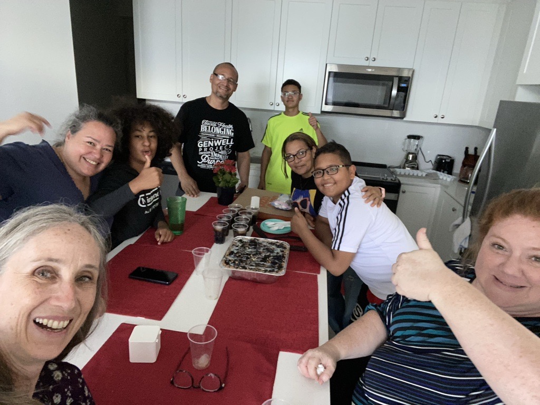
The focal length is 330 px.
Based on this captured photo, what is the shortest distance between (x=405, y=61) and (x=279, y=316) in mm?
3162

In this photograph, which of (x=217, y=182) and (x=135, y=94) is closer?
(x=217, y=182)

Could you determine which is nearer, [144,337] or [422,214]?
[144,337]

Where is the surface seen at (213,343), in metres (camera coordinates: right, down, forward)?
(-0.17, 0.43, 0.99)

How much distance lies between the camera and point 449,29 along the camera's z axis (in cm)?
325

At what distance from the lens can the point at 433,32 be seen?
3.27 meters

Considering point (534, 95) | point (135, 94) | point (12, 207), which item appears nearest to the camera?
point (12, 207)

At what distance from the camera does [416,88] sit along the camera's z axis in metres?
3.43

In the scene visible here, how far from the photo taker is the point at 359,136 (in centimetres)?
398

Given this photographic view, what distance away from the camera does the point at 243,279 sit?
1401 mm

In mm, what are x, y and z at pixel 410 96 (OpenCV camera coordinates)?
(1479, -1123, 3461)

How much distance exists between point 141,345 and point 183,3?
11.9 ft

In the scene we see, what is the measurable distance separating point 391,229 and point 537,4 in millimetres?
2333

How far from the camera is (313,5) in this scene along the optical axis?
3320 mm

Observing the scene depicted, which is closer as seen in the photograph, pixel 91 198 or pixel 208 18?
pixel 91 198

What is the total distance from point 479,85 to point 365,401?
11.4 feet

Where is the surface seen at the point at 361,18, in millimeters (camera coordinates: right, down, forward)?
(920, -1848, 3293)

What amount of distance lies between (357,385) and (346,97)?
9.65 ft

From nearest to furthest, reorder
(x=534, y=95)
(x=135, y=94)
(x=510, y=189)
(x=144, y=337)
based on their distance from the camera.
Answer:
1. (x=144, y=337)
2. (x=510, y=189)
3. (x=534, y=95)
4. (x=135, y=94)

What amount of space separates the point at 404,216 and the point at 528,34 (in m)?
1.86

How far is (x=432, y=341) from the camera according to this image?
986 mm

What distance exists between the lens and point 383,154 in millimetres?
3992

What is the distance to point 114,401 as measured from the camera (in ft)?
2.71
